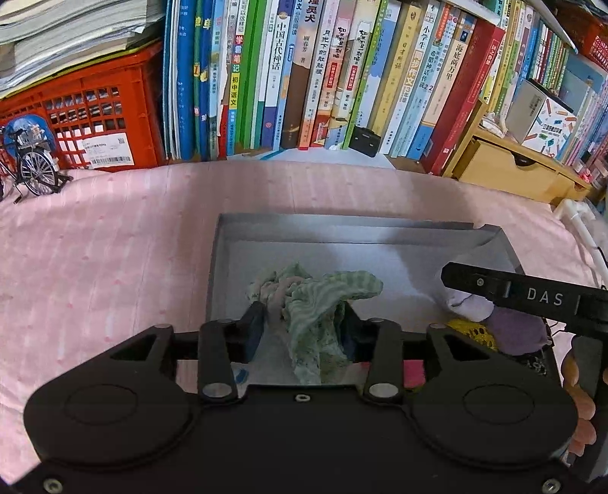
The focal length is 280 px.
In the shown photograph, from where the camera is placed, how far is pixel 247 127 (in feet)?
1.003

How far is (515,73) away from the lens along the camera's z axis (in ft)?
0.922

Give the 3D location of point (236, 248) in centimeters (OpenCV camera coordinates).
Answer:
(-5.4, 0.7, 23.0)

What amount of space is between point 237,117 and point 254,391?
0.291 meters

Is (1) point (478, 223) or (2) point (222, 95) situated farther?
(1) point (478, 223)

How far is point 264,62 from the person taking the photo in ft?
0.809

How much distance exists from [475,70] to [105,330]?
451mm

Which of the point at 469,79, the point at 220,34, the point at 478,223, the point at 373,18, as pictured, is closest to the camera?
the point at 220,34

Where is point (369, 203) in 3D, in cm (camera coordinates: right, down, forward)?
(7.3, -3.8, 29.8)

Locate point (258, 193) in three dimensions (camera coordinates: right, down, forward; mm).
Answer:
(-44, -46, 281)

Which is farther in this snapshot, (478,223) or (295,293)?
(478,223)

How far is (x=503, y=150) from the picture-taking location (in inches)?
12.34

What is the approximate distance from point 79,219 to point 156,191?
90mm

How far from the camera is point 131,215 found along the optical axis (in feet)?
0.768

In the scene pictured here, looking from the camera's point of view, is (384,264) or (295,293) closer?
(295,293)

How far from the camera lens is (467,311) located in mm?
185

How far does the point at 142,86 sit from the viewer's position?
198 millimetres

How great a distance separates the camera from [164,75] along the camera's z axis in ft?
0.710

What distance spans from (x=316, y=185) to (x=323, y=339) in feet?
0.676

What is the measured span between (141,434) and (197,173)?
274 millimetres

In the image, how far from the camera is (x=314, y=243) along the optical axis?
0.804 ft

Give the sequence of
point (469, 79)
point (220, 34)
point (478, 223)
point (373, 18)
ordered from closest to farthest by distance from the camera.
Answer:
point (220, 34) < point (373, 18) < point (469, 79) < point (478, 223)

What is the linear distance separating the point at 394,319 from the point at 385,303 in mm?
16
